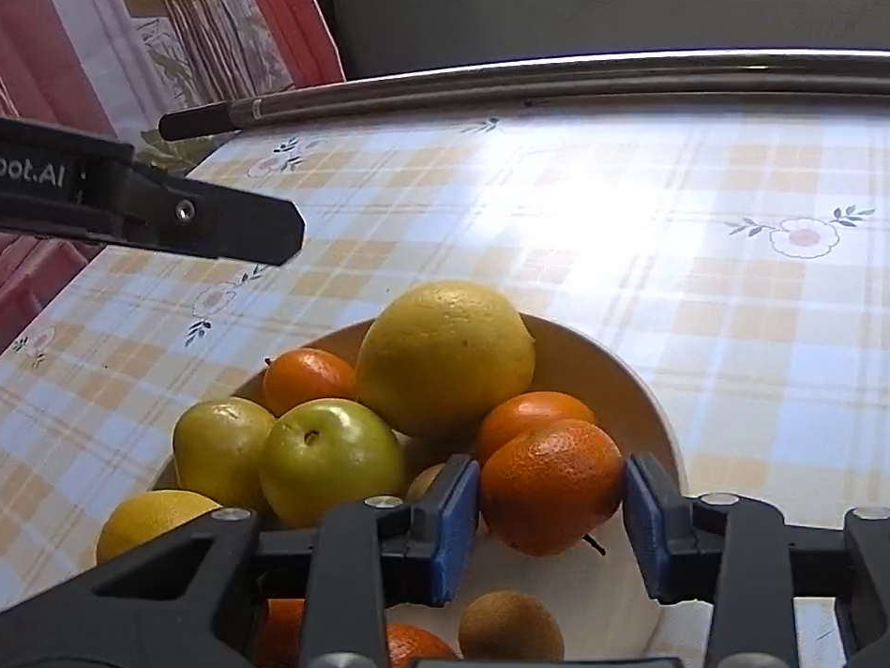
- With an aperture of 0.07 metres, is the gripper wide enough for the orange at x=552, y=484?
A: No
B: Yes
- B
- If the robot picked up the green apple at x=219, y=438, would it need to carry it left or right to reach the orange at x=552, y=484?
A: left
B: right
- B
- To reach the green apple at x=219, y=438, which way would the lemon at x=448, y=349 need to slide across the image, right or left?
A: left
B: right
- A
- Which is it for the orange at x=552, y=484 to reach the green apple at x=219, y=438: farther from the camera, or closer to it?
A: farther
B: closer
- A
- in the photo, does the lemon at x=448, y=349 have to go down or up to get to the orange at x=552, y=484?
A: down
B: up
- A
